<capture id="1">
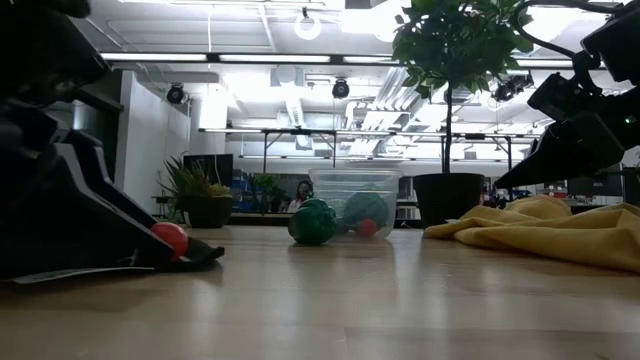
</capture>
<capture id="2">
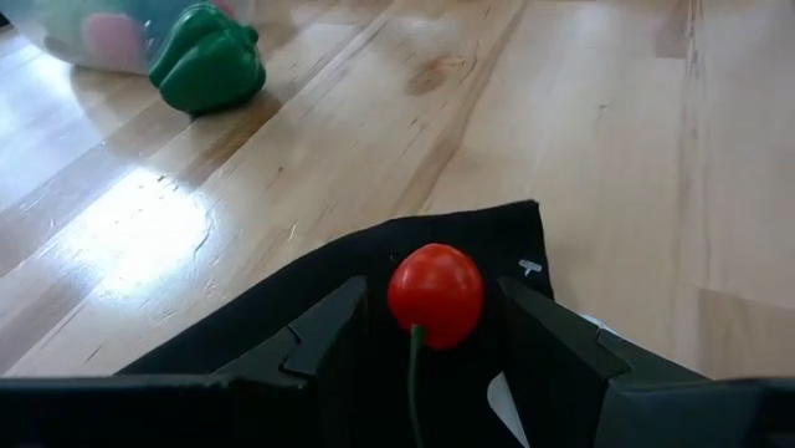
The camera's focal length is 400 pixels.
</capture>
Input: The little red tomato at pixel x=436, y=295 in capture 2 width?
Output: 23 mm
